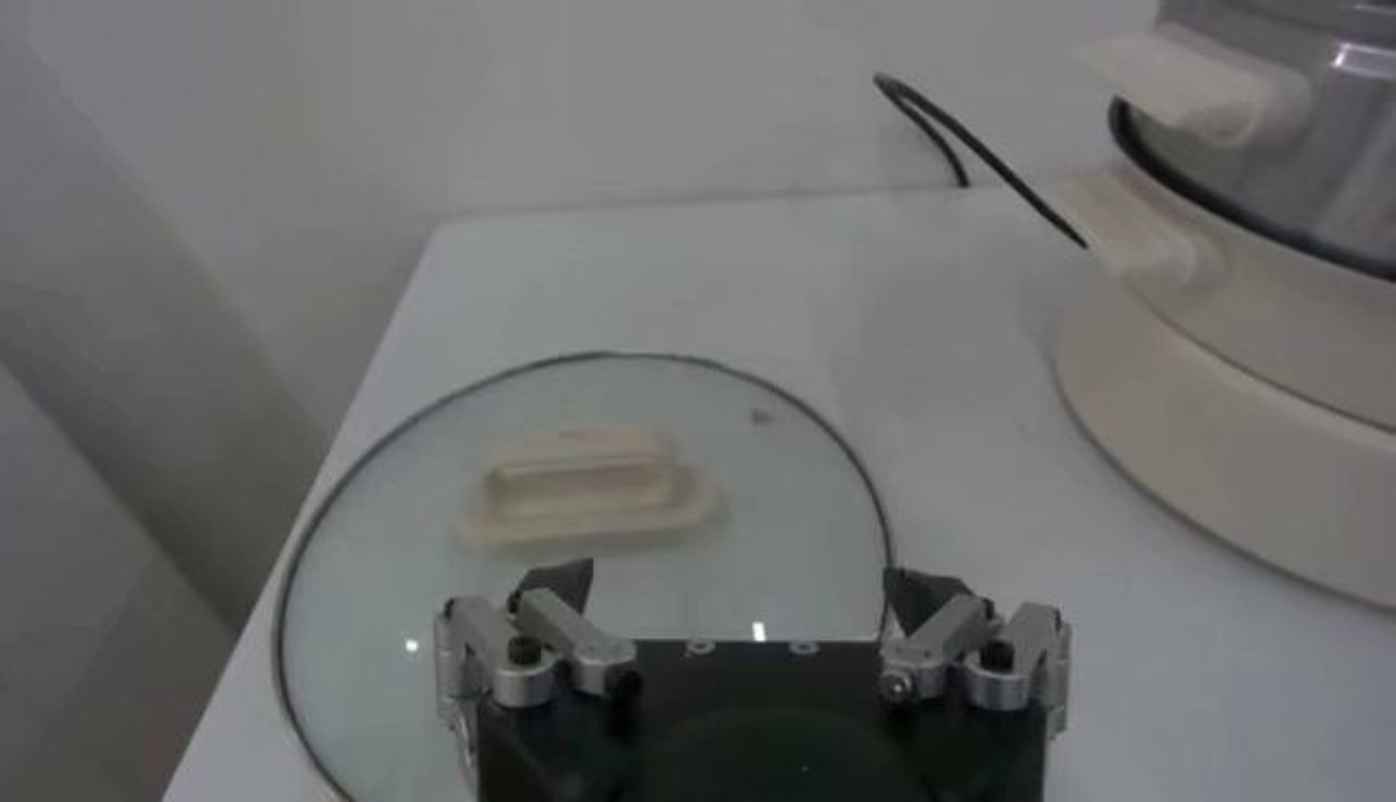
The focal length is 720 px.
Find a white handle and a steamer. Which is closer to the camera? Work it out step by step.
White handle: at (585, 484), depth ≈ 30.8 cm
Steamer: at (1266, 199), depth ≈ 26.5 cm
Depths: 26.5 < 30.8
Closer: steamer
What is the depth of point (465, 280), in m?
0.52
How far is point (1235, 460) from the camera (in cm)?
31.3
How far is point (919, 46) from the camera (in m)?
0.54
